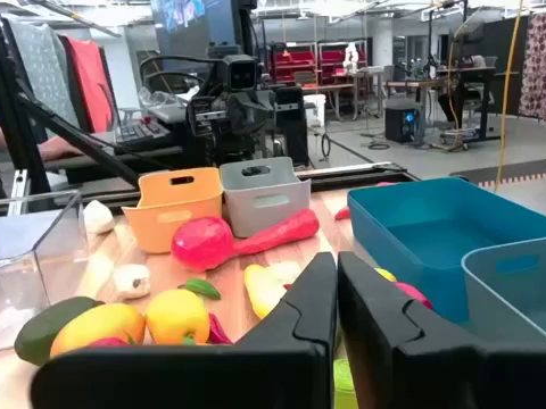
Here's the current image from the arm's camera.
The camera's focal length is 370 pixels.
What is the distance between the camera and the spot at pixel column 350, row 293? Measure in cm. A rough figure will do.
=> About 8 cm from the camera.
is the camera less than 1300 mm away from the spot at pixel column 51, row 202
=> Yep
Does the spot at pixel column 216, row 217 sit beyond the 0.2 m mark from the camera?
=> Yep
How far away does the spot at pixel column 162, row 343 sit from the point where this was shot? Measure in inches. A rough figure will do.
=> Maybe 13 in.
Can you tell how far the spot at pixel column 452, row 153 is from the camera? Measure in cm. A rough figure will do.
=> It's 446 cm away.
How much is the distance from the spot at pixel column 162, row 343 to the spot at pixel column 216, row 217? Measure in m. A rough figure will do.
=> 0.23 m or so.
